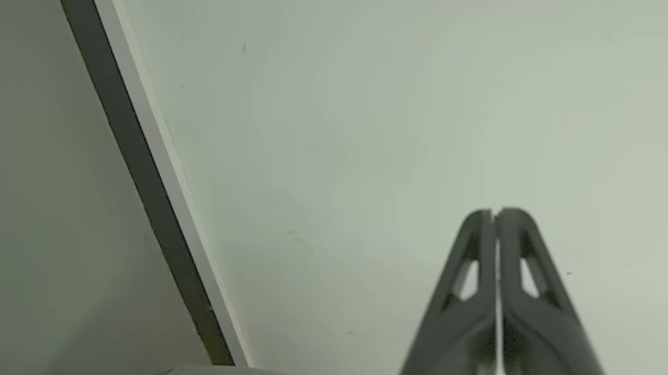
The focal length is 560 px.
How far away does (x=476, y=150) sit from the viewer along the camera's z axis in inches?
26.58

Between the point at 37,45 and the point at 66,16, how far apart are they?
5.5 centimetres

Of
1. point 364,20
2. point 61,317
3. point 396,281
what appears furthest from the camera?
point 396,281

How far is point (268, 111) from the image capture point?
2.377ft

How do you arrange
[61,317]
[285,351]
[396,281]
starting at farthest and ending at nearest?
1. [285,351]
2. [396,281]
3. [61,317]

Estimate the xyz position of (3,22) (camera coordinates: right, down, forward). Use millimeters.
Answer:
(-325, -168, 645)

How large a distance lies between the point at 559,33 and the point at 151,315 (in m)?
0.697

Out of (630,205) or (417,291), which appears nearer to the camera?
(630,205)

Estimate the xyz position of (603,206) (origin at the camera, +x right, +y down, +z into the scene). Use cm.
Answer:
(35.1, 2.6, 67.0)

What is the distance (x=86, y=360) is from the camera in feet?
2.533

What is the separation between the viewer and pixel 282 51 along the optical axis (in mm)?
671

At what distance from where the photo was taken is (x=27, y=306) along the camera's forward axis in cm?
68.8

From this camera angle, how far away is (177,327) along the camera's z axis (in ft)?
3.132

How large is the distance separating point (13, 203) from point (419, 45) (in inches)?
18.05

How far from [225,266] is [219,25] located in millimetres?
385

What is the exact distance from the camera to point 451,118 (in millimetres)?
659

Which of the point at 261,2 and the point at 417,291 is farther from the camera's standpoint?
the point at 417,291

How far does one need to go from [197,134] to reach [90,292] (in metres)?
0.235

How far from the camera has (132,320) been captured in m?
0.852

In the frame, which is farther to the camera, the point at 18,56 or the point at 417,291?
the point at 417,291

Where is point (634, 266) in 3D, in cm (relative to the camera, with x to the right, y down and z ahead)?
(42.0, 11.5, 70.8)

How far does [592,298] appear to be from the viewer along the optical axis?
2.490 ft

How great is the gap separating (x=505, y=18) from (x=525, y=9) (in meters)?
0.024
